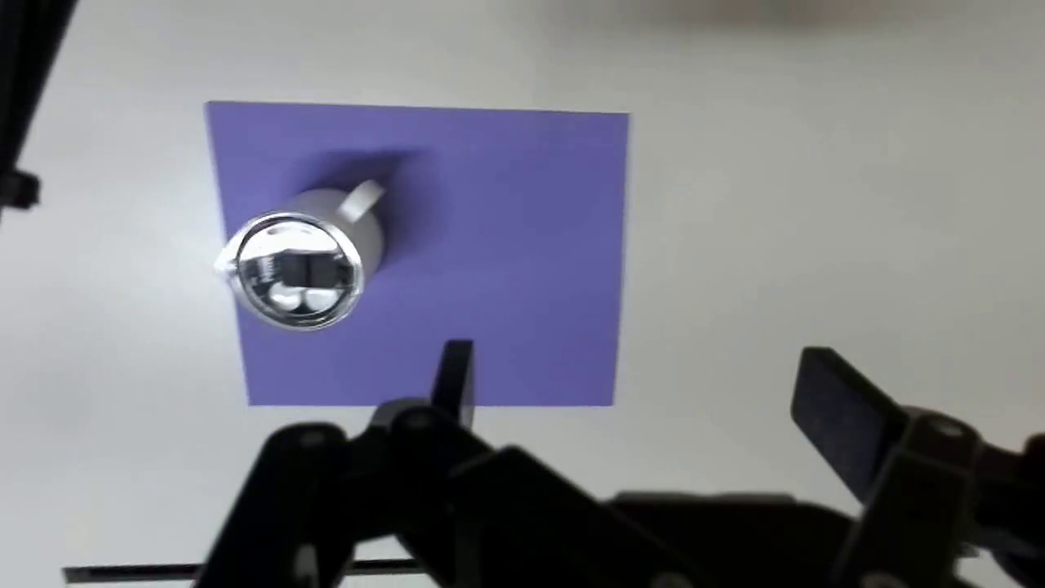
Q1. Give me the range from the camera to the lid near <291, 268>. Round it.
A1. It's roughly 41 centimeters from the lens.

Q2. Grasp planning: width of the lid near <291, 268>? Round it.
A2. The lid near <291, 268>: about 8 centimeters.

